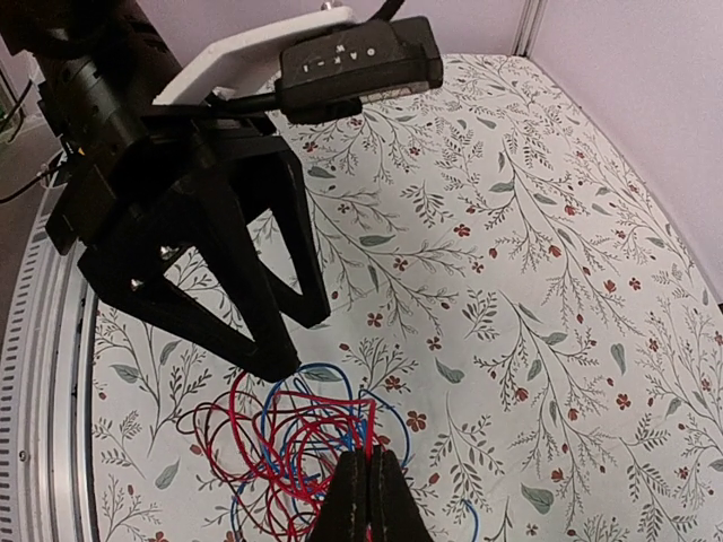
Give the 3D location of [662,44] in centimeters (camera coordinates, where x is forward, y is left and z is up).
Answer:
(36.5, -42.4, 31.7)

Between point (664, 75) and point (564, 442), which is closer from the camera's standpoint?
point (564, 442)

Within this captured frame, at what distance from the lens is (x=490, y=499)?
24.6cm

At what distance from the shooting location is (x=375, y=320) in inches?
12.91

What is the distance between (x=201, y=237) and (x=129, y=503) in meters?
0.27

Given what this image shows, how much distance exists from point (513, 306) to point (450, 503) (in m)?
0.18

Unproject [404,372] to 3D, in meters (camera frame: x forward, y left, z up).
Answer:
(0.303, -0.034, -0.084)

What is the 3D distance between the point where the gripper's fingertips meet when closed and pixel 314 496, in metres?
0.19

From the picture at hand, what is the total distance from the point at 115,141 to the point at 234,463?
249 mm

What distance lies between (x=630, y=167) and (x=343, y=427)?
1.854 ft

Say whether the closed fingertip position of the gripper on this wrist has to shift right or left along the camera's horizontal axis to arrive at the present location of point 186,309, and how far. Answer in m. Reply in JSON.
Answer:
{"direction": "left", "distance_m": 0.067}

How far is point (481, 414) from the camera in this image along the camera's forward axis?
28.4 centimetres

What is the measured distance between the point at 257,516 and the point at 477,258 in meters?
0.30

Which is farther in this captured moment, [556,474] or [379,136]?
[379,136]

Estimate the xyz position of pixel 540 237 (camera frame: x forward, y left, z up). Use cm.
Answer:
(38.6, -19.2, 3.3)

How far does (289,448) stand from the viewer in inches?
10.45

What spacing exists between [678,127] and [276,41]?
563 millimetres

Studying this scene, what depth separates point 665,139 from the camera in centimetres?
41.7

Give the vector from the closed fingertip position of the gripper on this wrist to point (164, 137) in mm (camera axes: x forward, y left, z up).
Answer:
(9, 62, 92)

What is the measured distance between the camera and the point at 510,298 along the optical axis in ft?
1.13

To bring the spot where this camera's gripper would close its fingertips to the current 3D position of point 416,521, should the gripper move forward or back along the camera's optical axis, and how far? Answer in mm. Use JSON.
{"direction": "back", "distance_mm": 32}

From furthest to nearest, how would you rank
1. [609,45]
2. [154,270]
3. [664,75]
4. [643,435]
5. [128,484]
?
[609,45]
[664,75]
[643,435]
[128,484]
[154,270]

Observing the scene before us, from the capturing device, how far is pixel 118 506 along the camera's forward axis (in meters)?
0.22

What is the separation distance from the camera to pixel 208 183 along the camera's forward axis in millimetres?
106

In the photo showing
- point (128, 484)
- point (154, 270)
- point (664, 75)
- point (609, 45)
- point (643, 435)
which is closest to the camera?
point (154, 270)

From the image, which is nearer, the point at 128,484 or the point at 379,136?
the point at 128,484

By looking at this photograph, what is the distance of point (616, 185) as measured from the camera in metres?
0.44
